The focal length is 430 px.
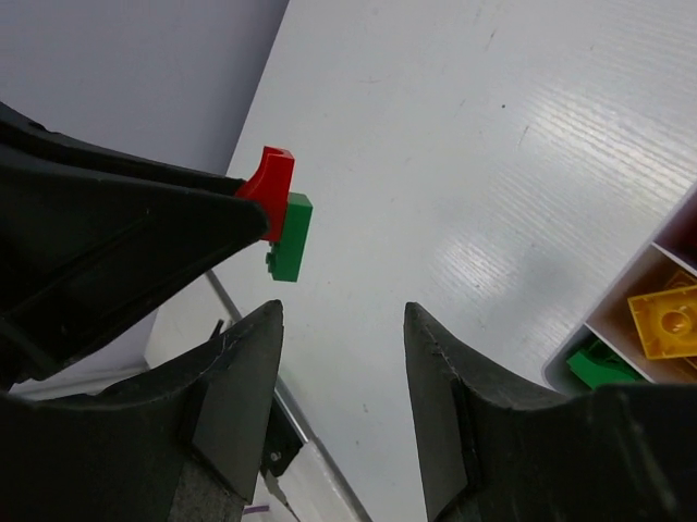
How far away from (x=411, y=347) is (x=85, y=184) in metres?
0.107

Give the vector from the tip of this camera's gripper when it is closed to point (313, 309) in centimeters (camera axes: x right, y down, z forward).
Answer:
(-4.6, 4.0, 34.5)

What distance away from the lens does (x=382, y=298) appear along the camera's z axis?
42.2 cm

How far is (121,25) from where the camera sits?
0.487 metres

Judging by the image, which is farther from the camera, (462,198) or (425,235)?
(425,235)

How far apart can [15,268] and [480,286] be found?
0.993ft

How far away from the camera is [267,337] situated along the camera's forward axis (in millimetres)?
127

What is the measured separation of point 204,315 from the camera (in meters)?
0.665

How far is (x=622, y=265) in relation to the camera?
279 millimetres

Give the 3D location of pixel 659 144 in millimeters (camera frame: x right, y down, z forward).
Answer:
(190, -72, 266)

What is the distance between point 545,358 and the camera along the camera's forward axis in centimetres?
31.4

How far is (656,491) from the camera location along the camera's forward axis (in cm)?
2.9

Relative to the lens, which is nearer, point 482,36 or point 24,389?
point 482,36

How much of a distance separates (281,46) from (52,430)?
0.583 metres

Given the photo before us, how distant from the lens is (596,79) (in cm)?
29.1

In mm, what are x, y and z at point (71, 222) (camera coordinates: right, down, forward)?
(-86, -11, 127)

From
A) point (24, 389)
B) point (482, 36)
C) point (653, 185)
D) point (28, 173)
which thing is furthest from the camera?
point (24, 389)

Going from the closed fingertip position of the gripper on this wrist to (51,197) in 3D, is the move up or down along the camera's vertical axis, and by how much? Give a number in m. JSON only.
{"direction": "up", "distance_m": 0.036}

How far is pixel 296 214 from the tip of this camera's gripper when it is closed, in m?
0.039

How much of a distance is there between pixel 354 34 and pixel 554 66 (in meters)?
0.228

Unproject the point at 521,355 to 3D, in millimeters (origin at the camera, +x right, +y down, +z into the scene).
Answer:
(125, 74, 326)

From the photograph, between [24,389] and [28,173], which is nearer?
[28,173]

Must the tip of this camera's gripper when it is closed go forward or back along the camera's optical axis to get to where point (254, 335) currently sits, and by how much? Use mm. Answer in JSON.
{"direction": "back", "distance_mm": 38}

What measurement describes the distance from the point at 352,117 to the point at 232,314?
326 millimetres

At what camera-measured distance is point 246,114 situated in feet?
2.088

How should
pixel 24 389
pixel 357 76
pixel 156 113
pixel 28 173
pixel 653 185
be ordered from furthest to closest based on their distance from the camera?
1. pixel 24 389
2. pixel 156 113
3. pixel 357 76
4. pixel 653 185
5. pixel 28 173

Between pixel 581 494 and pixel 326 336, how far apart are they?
45.0cm
